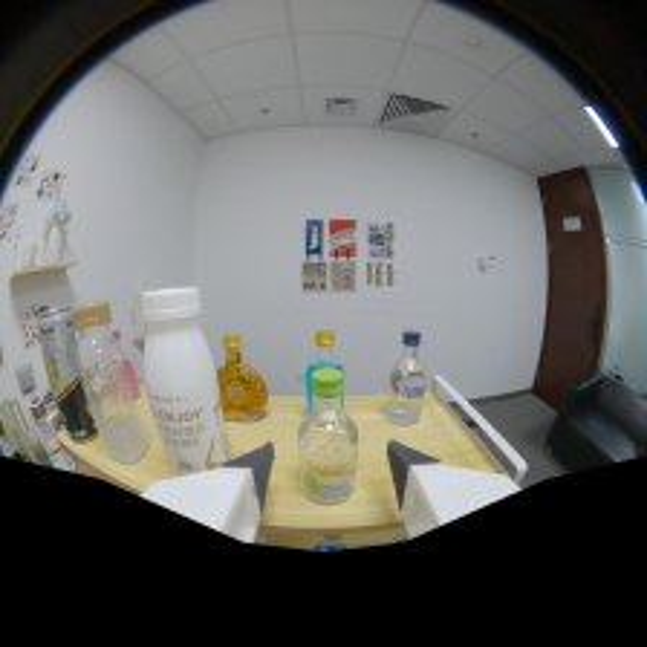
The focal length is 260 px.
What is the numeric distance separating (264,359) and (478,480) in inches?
79.98

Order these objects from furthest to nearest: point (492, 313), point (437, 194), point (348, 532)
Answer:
point (492, 313), point (437, 194), point (348, 532)

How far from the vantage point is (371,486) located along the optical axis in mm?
162

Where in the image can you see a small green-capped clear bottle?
(327, 440)

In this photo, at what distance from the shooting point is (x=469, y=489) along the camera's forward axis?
6.1cm

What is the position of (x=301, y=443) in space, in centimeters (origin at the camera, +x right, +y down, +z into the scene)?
(-1.4, 7.4, 14.5)

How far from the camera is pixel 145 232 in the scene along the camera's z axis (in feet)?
3.909

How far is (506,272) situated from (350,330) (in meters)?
1.609

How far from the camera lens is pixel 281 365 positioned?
2.021m

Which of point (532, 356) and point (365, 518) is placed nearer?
point (365, 518)

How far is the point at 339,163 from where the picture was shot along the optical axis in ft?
5.660

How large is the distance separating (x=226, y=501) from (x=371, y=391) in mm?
2111

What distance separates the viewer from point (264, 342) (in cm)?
198.5

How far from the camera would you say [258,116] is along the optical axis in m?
1.452

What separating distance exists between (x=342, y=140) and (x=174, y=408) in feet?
7.355

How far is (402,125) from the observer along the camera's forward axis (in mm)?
1551

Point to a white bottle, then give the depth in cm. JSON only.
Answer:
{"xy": [174, 379], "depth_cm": 12.4}

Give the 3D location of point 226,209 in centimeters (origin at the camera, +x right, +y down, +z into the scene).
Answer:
(-78.6, -94.1, 178.8)

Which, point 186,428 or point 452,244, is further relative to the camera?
point 452,244

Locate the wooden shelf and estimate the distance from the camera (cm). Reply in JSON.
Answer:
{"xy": [434, 431], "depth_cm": 22.8}
